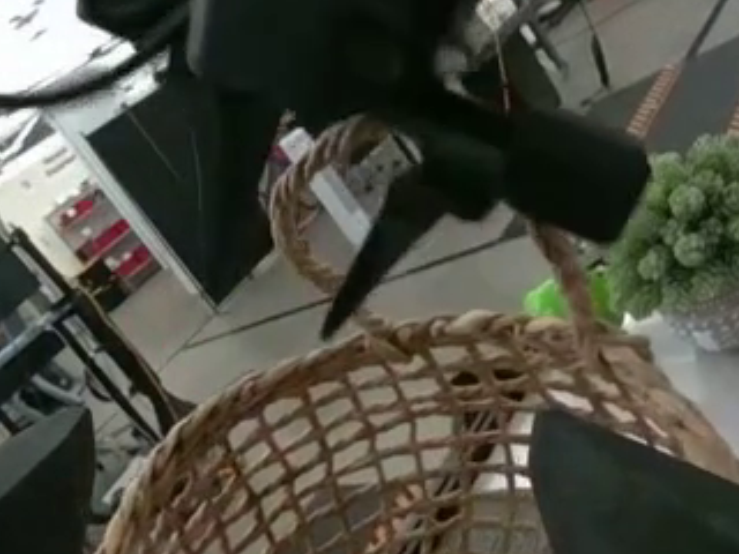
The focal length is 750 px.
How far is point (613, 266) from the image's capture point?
23.23 inches

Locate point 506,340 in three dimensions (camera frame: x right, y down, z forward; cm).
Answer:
(6.0, 2.9, 35.4)

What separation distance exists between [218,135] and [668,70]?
382.1 centimetres

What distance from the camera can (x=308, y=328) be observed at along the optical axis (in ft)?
12.52

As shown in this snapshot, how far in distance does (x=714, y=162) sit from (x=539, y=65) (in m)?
3.84

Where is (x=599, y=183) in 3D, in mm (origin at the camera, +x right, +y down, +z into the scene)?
(61, -25, 217)

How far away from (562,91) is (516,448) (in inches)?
160.37

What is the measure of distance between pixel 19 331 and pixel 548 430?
137.76 inches

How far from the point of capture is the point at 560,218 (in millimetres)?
223

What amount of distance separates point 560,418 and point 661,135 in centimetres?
336.6

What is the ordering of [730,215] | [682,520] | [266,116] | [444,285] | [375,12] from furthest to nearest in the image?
1. [444,285]
2. [730,215]
3. [266,116]
4. [375,12]
5. [682,520]

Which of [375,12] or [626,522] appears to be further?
[375,12]

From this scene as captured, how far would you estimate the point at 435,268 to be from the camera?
3695mm

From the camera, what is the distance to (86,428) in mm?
100

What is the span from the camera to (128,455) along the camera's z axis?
348.7 cm

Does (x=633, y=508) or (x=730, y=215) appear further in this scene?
(x=730, y=215)

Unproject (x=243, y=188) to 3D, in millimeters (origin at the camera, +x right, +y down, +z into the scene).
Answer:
(-45, -31, 261)

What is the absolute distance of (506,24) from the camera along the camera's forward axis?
171.50 inches

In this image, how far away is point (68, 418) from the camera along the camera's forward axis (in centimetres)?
9.2

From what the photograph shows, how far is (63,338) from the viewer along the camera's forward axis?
10.643 feet

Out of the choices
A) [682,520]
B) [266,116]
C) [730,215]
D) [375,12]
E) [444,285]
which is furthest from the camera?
[444,285]

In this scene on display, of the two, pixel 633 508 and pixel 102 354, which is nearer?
pixel 633 508
